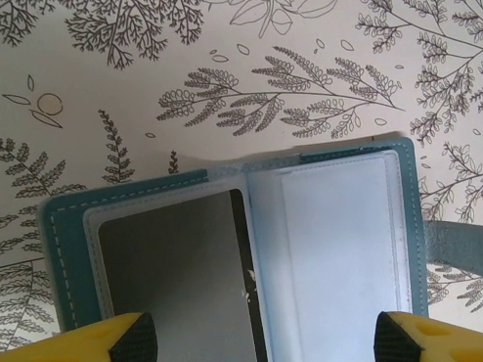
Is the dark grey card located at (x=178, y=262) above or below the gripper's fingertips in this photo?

above

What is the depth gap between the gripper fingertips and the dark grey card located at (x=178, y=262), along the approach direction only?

2.9 cm

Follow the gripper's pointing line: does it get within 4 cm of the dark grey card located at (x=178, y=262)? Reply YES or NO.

YES

